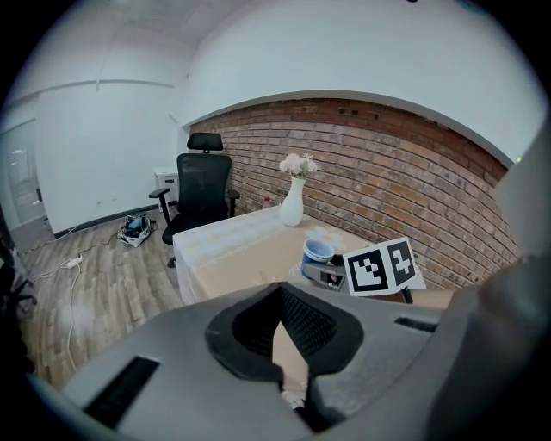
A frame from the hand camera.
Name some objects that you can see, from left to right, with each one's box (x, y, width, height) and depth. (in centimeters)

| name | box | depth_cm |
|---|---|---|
| black office chair | [149, 133, 91, 112] | 113.9 |
| white cabinet | [153, 165, 26, 40] | 122.3 |
| white flower vase | [279, 177, 27, 50] | 53.3 |
| blue cup | [301, 238, 34, 40] | 31.3 |

